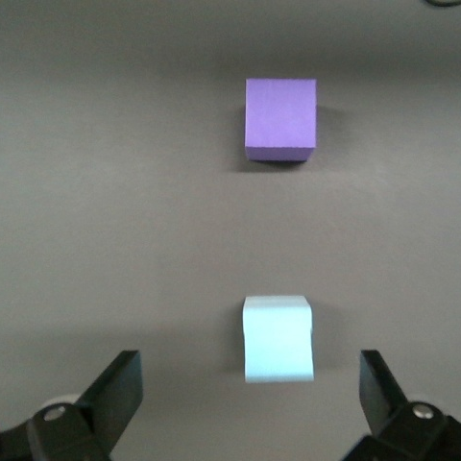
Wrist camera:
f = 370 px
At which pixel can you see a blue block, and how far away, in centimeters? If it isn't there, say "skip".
column 278, row 339, 32 cm
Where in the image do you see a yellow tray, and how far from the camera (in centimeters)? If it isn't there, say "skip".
skip
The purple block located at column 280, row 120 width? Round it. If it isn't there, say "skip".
6 cm
